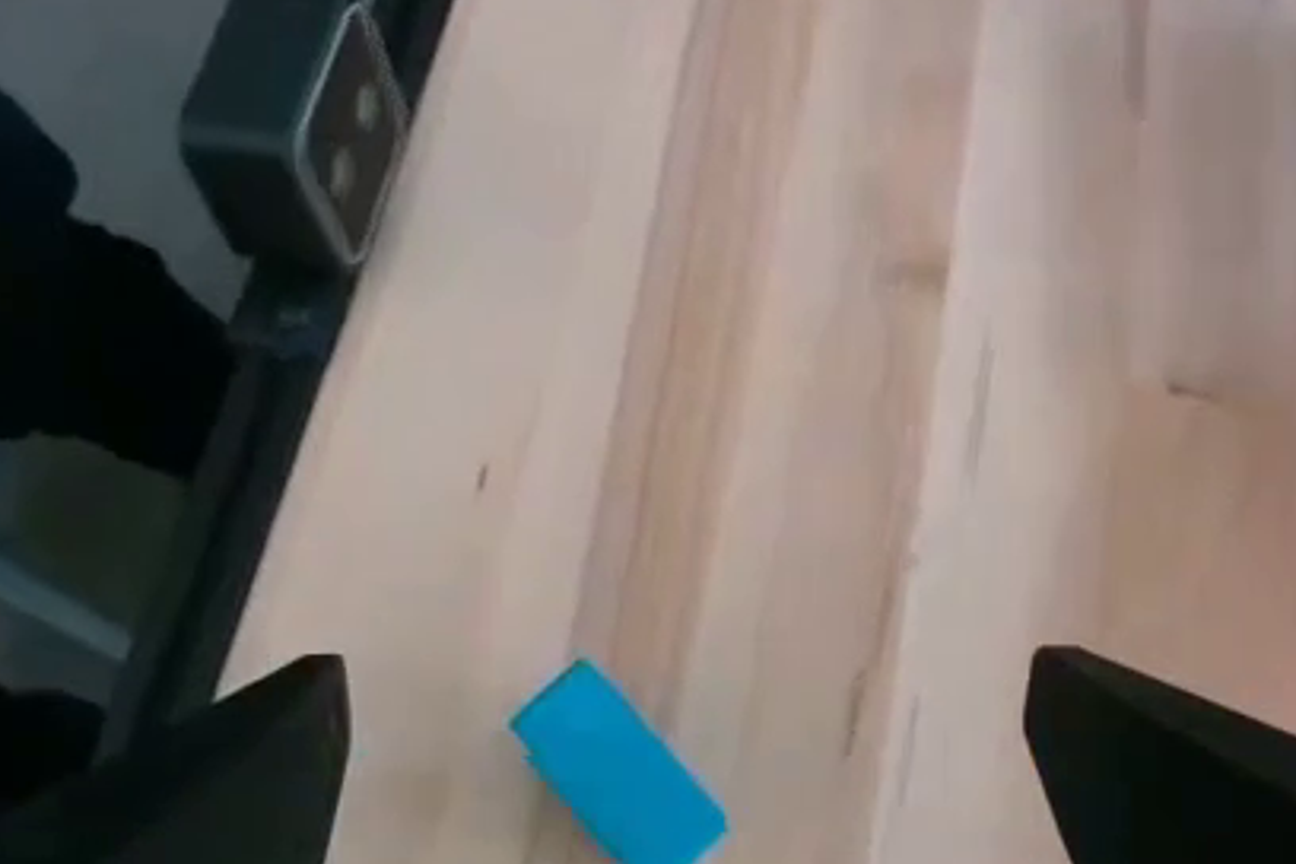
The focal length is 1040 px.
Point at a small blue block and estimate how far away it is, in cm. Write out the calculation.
Location: (614, 773)
Edges: (573, 816), (663, 739)
Apparent size = sqrt((663 - 573)^2 + (816 - 739)^2) = 118 px
Physical size: about 1.8 cm
Distance from the camera = focal length * physical size / apparent size = 1040 * 1.8 / 118 = 15.9 cm
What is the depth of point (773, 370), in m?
0.246
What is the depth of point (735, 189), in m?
0.261
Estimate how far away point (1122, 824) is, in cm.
9.1
